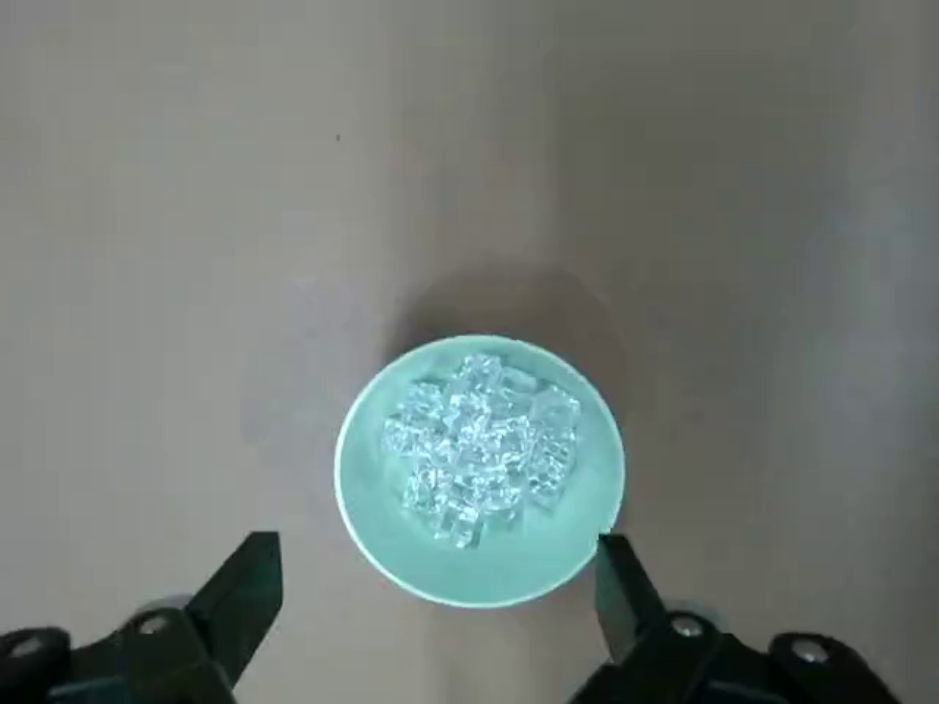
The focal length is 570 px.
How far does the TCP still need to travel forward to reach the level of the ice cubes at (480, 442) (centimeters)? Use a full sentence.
To be level with the ice cubes at (480, 442), the gripper must still advance 13.6 centimeters.
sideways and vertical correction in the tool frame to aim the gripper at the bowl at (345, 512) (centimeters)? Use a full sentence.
To line the gripper up with the bowl at (345, 512) in its own frame, it should move 5.3 centimeters to the left and 3.5 centimeters down.
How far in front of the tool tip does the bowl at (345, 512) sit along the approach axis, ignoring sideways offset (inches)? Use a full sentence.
The gripper's remaining advance to be level with the bowl at (345, 512) is 4.2 inches.
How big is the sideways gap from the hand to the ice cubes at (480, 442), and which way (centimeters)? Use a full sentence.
Relative to the jaws, the side-to-side position of the ice cubes at (480, 442) is 1.0 centimeters to the right.
